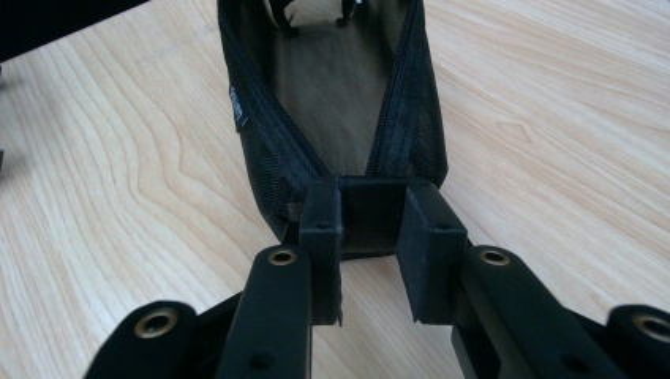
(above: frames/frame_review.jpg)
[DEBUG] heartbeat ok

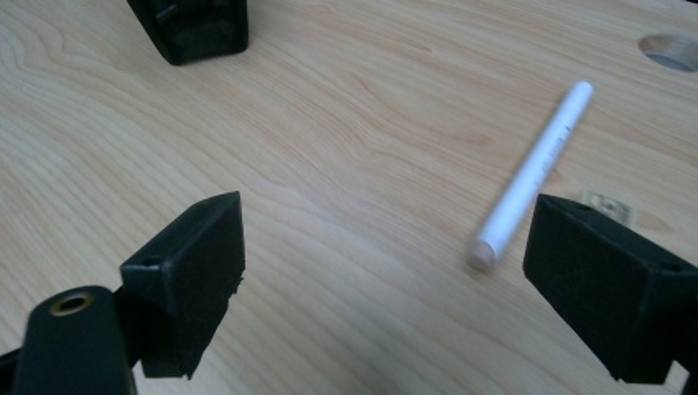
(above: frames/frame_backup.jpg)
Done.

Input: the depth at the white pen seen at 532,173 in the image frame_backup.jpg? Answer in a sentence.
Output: The white pen seen at 532,173 in the image frame_backup.jpg sits about 0.173 meters away.
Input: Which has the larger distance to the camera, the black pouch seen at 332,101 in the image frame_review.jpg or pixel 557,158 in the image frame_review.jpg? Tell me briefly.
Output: the black pouch seen at 332,101 in the image frame_review.jpg
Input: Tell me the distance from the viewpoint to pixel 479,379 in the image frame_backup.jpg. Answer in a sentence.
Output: I'd estimate 0.130 meters.
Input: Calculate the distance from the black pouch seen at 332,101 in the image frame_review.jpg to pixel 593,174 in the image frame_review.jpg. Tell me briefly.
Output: Just about 0.153 meters.
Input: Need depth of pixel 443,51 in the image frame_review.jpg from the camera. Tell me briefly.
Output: Depth: 0.246 meters.
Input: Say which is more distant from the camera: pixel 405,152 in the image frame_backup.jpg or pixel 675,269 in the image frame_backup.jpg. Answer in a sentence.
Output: Pixel 405,152 in the image frame_backup.jpg is more distant.
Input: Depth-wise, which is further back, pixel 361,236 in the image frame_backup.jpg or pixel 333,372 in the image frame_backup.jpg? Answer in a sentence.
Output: That would be pixel 361,236 in the image frame_backup.jpg.
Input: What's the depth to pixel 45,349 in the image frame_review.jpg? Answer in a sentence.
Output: It's 0.151 meters away.
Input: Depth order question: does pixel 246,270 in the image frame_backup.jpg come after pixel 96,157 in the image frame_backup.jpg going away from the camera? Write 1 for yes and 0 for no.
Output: 0
